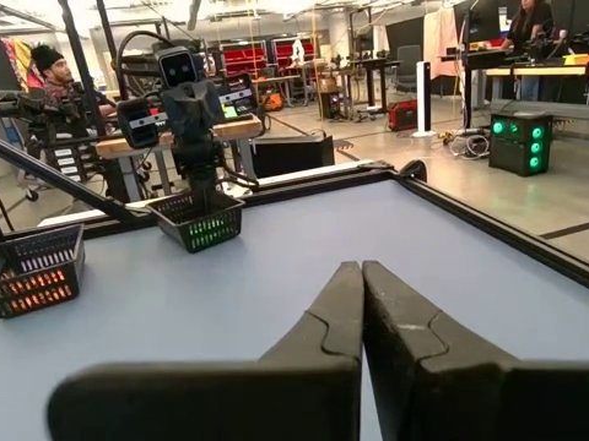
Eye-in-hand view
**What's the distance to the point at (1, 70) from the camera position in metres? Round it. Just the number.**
3.0

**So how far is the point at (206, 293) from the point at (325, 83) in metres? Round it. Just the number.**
4.6

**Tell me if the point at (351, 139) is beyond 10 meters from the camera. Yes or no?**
no

